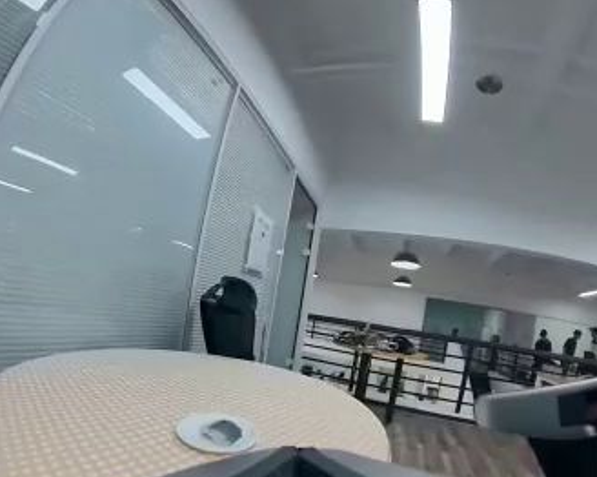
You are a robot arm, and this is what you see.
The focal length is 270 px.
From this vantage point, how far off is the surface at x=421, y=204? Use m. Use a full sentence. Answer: As far as I can tell, the surface at x=421, y=204 is 3.30 meters from the camera.
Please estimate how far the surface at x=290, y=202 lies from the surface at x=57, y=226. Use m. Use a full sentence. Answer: The estimated distance from the surface at x=57, y=226 to the surface at x=290, y=202 is 2.07 meters.
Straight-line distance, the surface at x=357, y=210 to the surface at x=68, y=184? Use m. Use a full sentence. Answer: A string stretched from the surface at x=357, y=210 to the surface at x=68, y=184 would measure 3.12 meters.
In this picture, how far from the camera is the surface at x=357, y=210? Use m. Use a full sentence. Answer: The depth of the surface at x=357, y=210 is 3.52 meters.
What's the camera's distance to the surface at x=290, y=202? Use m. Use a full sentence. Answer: From the lens, the surface at x=290, y=202 is about 2.69 meters away.
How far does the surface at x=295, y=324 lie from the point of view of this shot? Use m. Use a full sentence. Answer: The surface at x=295, y=324 has a depth from the camera of 3.21 meters.
